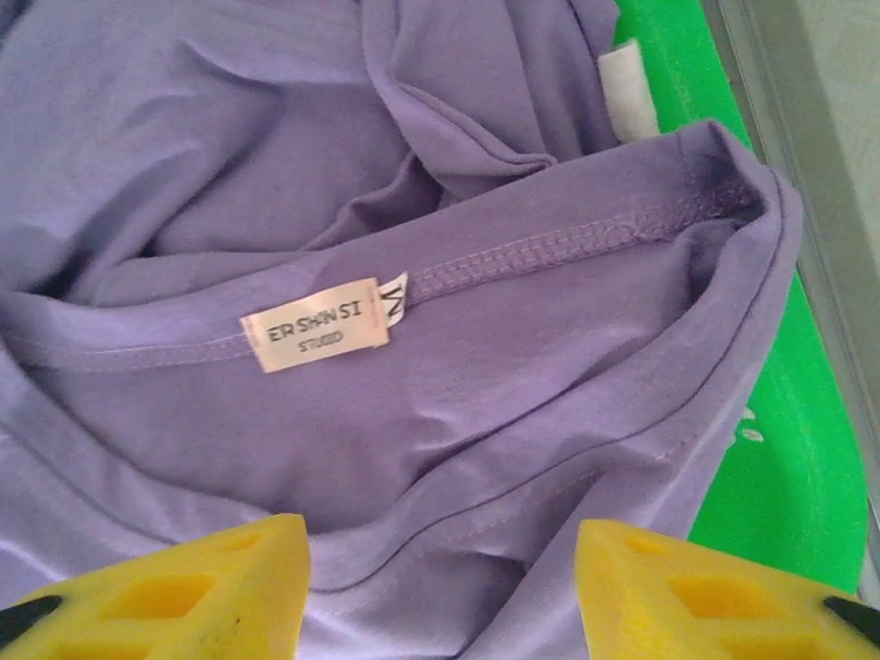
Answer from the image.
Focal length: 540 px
The top lavender t-shirt at [414, 414] — depth, in mm? A rough figure will do. Tell me briefly.
It's 133 mm away.
Before I pick it up, is the neck label at [323, 332] wider than 38 mm? Yes or no?
no
The green basket at [784, 455] or the neck label at [323, 332]: which one is farther away from the camera? Tell me briefly.
Looks like the green basket.
